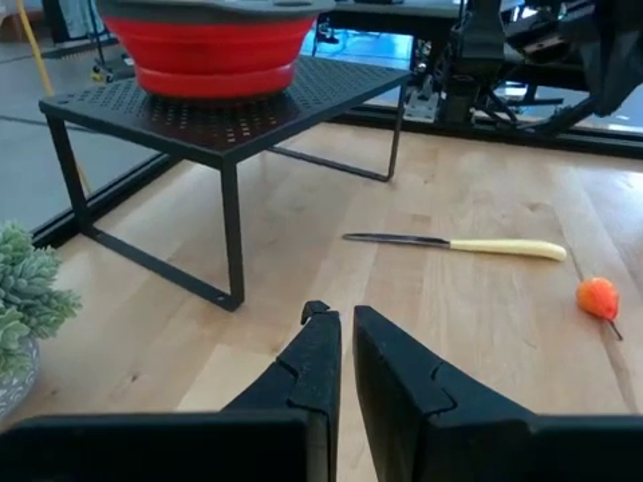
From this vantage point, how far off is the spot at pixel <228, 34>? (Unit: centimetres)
about 30.4 cm
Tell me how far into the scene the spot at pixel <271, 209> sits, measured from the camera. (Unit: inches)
about 19.8 in
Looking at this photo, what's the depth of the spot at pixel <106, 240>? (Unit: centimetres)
about 42.7 cm
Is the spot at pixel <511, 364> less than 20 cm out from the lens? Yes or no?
no
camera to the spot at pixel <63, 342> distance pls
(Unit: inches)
about 12.4 in
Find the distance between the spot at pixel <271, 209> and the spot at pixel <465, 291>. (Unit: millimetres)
about 232 mm
